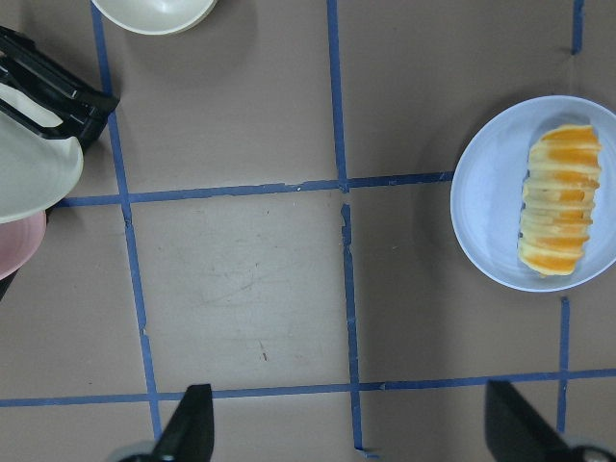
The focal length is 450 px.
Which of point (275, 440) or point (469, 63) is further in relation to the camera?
point (275, 440)

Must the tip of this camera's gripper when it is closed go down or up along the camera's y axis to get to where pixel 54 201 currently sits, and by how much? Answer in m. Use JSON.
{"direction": "up", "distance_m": 0.084}

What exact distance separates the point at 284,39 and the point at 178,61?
0.113 m

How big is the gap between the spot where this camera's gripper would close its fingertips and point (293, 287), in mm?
350

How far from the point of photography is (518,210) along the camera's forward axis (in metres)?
0.481

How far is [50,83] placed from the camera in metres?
0.400

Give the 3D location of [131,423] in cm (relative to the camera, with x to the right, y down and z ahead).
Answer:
(-22.3, 23.8, 54.8)

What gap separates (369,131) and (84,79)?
1.007 ft

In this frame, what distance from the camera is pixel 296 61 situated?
0.461 metres

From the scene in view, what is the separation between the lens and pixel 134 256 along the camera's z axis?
507 mm

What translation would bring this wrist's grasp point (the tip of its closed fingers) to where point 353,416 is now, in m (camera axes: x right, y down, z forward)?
(0.038, 0.166, 0.376)

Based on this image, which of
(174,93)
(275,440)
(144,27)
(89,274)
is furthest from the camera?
(275,440)

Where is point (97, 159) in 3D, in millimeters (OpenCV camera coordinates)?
(-235, -78, 487)

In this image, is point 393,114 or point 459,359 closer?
point 393,114

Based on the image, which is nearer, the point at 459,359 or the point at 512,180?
the point at 512,180

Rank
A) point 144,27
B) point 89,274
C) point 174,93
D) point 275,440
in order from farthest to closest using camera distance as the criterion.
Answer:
point 275,440
point 89,274
point 174,93
point 144,27

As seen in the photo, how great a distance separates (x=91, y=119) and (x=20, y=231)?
131 millimetres

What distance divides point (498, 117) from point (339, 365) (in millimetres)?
322

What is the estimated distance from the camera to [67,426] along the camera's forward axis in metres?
0.552

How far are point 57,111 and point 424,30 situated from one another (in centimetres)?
37.2

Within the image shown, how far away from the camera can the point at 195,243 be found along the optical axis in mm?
502

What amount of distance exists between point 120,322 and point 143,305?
1.44 inches

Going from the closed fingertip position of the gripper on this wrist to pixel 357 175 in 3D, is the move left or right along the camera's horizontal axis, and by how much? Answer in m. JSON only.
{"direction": "right", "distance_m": 0.037}

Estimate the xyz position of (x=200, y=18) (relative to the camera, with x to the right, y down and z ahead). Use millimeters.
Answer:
(-108, -205, 431)

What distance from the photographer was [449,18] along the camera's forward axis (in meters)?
0.449

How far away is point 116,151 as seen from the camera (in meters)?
0.485

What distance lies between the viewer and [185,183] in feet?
1.605
